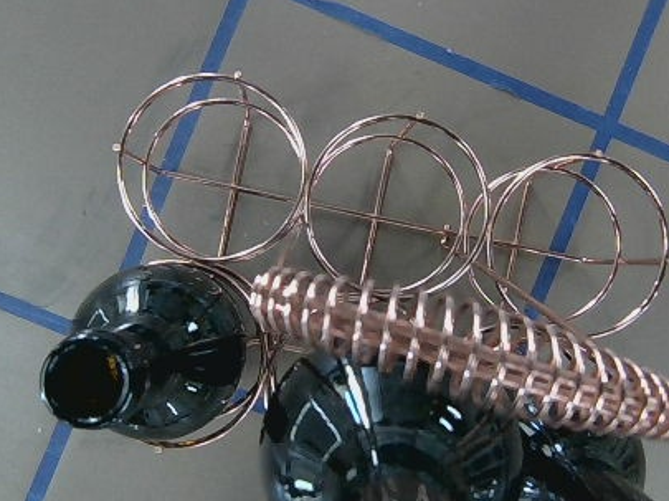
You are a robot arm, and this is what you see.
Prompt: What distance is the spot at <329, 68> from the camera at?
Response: 46.3 cm from the camera.

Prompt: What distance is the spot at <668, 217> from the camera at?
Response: 46.6 cm from the camera.

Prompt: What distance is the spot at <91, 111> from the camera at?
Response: 46.2 cm from the camera.

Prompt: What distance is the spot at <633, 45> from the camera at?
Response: 46.5 cm from the camera.

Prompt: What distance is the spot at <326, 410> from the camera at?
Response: 19.8 cm from the camera.

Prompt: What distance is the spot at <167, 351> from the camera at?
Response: 26.3 cm from the camera.

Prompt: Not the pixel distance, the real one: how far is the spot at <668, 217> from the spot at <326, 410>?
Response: I'd say 34.4 cm.

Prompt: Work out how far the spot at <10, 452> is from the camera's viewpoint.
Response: That's 46.2 cm.

